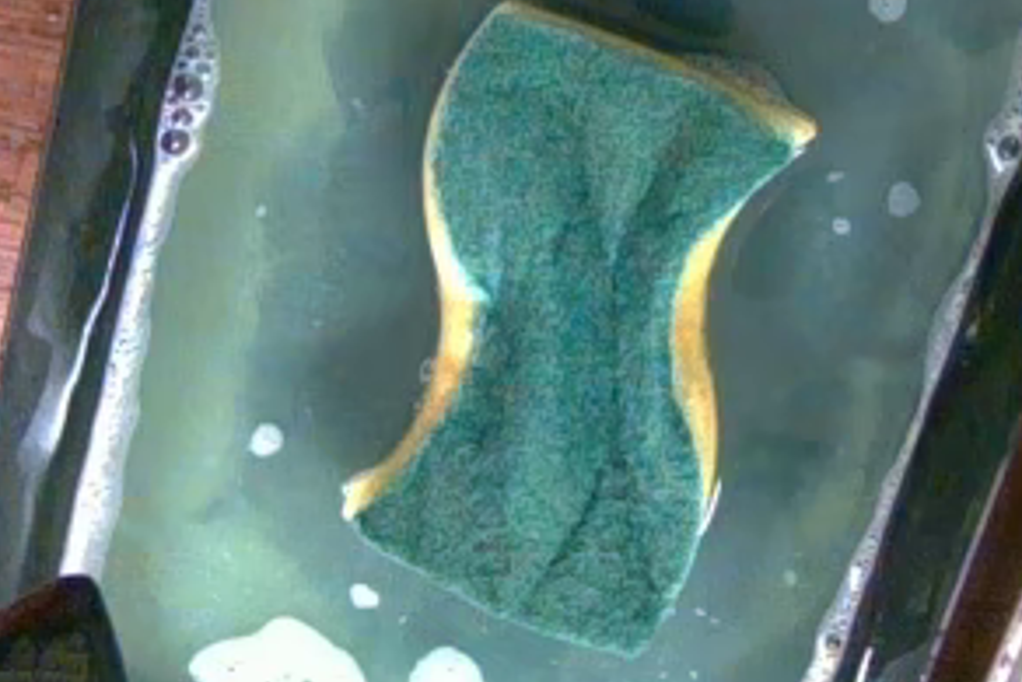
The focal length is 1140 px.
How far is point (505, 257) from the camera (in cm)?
21.8
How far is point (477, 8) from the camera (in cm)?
23.7
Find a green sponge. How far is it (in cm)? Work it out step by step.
Location: (600, 145)
Edges: (488, 606), (644, 51)
Apparent span = √((644 - 488)² + (606 - 51)²) = 577 px
Physical span ≈ 11.4 cm
Distance = focal length × physical span / apparent span = 1140 × 11.4 / 577 = 22.5 cm
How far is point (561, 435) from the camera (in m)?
0.221
